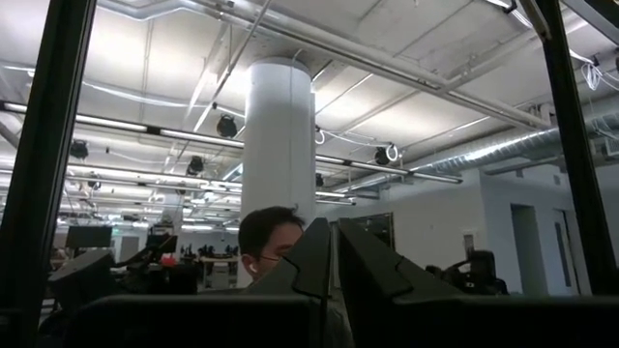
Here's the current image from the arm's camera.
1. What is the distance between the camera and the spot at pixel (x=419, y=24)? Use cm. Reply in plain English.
The distance from the camera to the spot at pixel (x=419, y=24) is 276.0 cm.
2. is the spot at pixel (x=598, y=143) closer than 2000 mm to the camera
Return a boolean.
false
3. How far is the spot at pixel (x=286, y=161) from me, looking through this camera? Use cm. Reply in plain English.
The estimated depth of the spot at pixel (x=286, y=161) from the camera is 290.3 cm.
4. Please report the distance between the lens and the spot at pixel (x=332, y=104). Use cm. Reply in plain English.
From the viewpoint of this photo, the spot at pixel (x=332, y=104) is 406.7 cm away.
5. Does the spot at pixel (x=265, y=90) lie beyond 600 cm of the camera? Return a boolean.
false
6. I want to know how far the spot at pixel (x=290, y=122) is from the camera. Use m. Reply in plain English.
From where the picture was taken, the spot at pixel (x=290, y=122) is about 3.008 m away.
